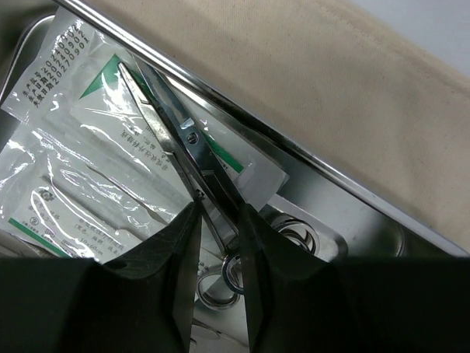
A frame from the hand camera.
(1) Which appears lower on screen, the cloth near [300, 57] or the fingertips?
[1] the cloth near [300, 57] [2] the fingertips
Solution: [2] the fingertips
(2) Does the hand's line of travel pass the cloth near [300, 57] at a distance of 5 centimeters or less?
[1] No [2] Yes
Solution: [1] No
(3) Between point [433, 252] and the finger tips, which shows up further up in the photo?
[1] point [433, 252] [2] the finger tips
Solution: [2] the finger tips
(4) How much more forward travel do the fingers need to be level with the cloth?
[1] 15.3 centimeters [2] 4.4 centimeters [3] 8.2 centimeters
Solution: [2] 4.4 centimeters
